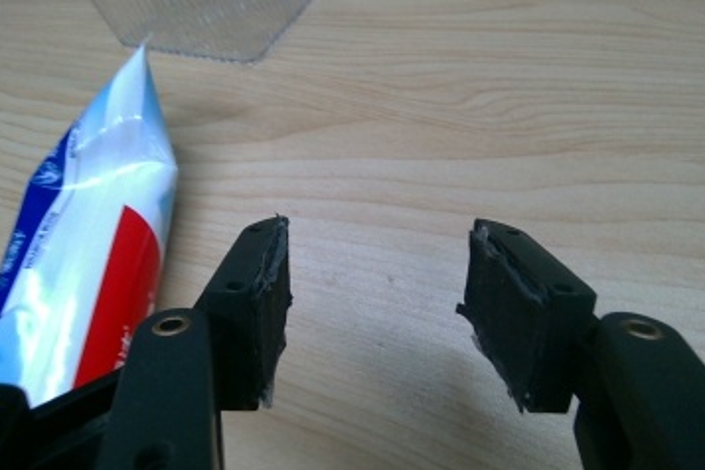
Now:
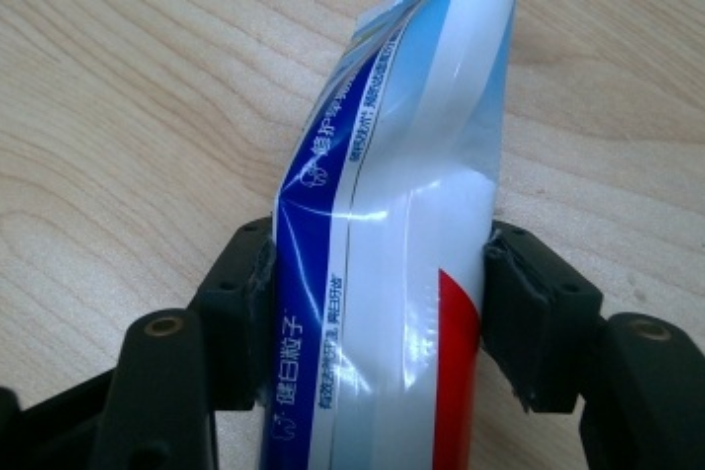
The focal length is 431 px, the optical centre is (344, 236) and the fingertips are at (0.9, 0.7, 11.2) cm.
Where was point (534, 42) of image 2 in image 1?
[225, 109]
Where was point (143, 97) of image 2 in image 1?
out of view
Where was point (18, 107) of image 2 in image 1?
out of view
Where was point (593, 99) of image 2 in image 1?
[262, 124]
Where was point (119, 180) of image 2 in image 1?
out of view
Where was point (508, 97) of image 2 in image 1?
[211, 137]
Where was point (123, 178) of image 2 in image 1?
out of view
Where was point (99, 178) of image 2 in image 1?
out of view
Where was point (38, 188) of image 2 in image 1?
out of view
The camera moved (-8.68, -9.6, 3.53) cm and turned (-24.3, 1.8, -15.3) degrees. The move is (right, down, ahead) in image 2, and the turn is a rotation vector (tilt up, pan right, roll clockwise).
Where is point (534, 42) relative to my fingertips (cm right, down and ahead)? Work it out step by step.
Same point in image 1: (225, 109)
Lens distortion: small
Corrected for the turn = (225, 109) rotated by (24.3, -1.8, 15.3) degrees = (252, -177)
Disparity in x = 252 − 534 = -282 px
Pixels from centre = 252 − 344 = -92 px
Depth = (focal length × move right − pixels from centre × move ahead) / disparity = (431 × (-8.68) − (-92) × 3.53) / (-282) = (-3741.08 − (-324.76)) / (-282) = -3416.32 / (-282) = 12.1 cm
Right of the camera = (x − centre x) × depth / focal length = (534 − 344) × 12.1 / 431 = 5.3 cm
Down from the camera = (y − centre y) × depth / focal length = (42 − 236) × 12.1 / 431 = -5.4 cm
Offset = (right, down, depth) − fingertips = (5.3, -5.4, 12.1) − (0.9, 0.7, 11.2) = (4.4, -6.1, 0.9) cm
Between the fingers? no
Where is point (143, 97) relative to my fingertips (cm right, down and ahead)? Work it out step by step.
Same point in image 1: out of view, so can't triangulate
Depth by eye ≈ 12.2 cm
Right of the camera = (x − centre x) × depth / focal length = (143 − 344) × 12.2 / 431 = -5.7 cm
Down from the camera = (y − centre y) × depth / focal length = (97 − 236) × 12.2 / 431 = -3.9 cm
Offset = (right, down, depth) − fingertips = (-5.7, -3.9, 12.2) − (0.9, 0.7, 11.2) = (-6.6, -4.6, 1.0) cm
Between the fingers? no
